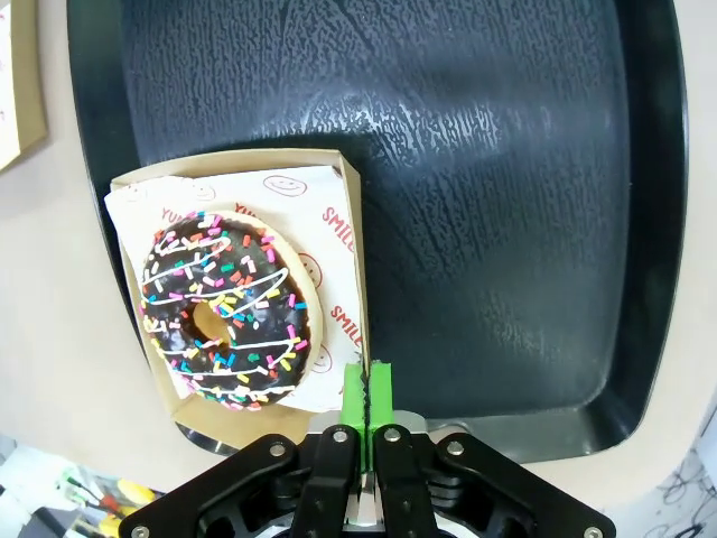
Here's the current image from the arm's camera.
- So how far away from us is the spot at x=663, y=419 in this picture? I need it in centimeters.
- Approximately 21.3cm
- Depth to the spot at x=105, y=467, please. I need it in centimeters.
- Approximately 34.1cm
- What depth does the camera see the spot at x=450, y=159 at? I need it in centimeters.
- Approximately 17.0cm
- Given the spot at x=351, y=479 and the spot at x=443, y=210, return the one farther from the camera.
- The spot at x=443, y=210
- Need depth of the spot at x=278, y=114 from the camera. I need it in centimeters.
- Approximately 17.2cm
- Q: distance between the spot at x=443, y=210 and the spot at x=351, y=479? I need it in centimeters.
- Approximately 12.7cm
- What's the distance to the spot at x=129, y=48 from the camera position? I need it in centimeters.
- Approximately 16.7cm
